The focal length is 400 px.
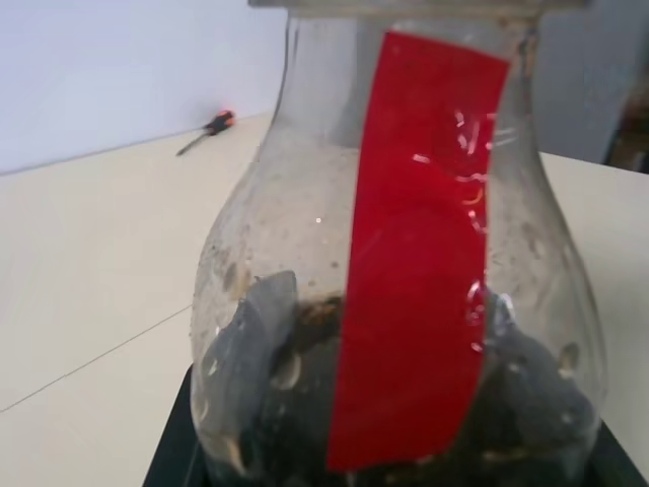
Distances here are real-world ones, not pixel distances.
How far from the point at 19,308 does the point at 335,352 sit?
13.42 inches

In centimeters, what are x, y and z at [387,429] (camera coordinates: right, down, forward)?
(0.8, 2.6, 5.5)

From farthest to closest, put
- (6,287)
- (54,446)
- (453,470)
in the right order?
(6,287), (54,446), (453,470)

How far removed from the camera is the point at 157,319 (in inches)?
11.68

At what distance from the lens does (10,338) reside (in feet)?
0.919

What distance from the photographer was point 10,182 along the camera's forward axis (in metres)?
0.510

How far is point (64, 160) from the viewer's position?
0.578 meters

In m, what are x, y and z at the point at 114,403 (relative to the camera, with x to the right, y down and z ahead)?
(-0.129, 0.096, 0.237)

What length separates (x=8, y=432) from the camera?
220mm

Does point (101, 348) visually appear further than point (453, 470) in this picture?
Yes

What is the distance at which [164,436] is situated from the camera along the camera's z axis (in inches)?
2.80

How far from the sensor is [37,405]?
9.25 inches

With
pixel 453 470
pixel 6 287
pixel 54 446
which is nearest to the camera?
pixel 453 470

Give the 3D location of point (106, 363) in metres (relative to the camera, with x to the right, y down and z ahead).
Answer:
(-0.147, 0.079, 0.262)

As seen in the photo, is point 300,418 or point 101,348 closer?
point 300,418

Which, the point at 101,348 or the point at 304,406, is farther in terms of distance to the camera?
the point at 101,348

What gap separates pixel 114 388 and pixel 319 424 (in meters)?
0.239

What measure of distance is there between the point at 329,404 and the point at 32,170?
0.649m

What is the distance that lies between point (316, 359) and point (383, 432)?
0.016 metres

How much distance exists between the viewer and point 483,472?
0.175 ft

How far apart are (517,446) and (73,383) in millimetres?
276

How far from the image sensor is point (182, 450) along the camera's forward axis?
0.220ft
